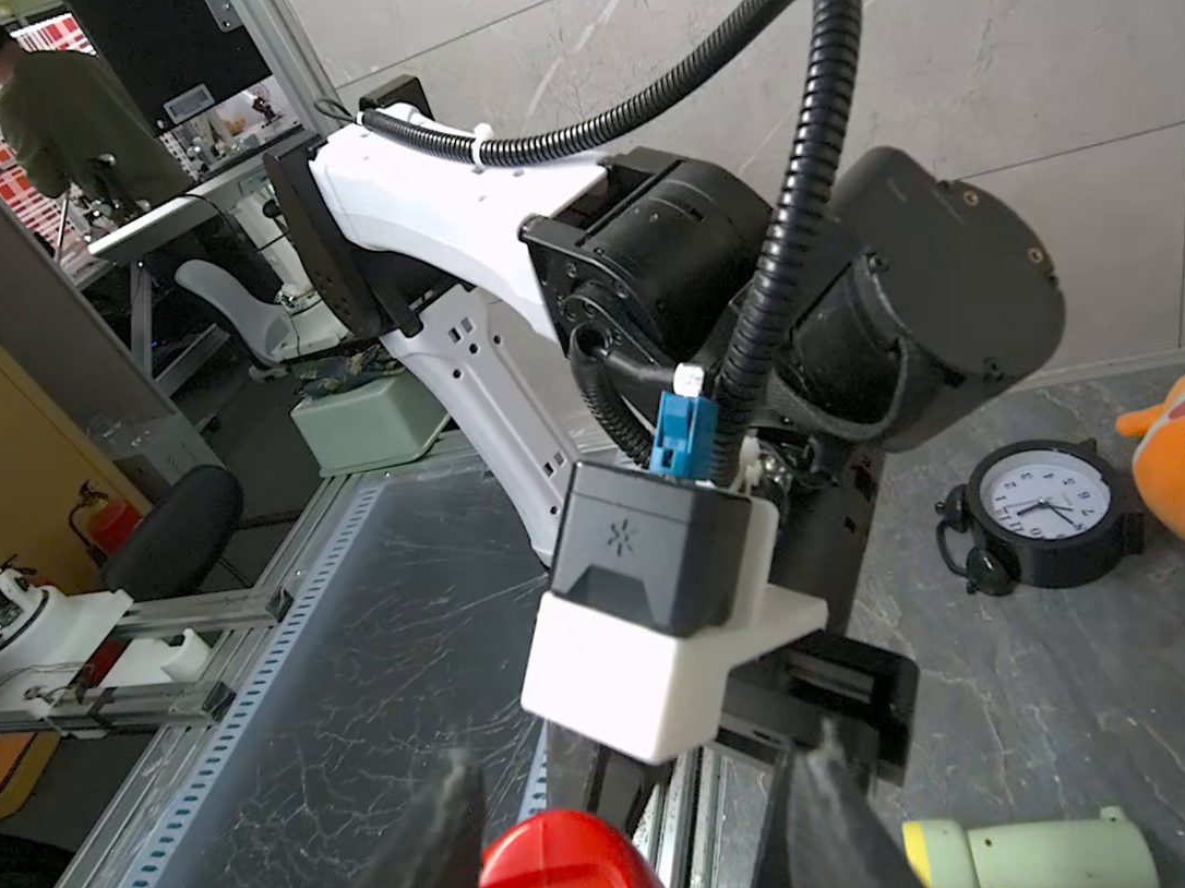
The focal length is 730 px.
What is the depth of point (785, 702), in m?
0.192
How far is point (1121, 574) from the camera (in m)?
0.519
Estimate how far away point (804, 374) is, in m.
0.207
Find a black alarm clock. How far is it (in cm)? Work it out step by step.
Position in the image: (1051, 513)
Edges: (1031, 441), (1047, 589)
Apparent size = √((1047 − 1031)² + (589 − 441)²) = 149 px
Physical size ≈ 10.8 cm
Depth = focal length × physical size / apparent size = 730 × 10.8 / 149 = 52.9 cm
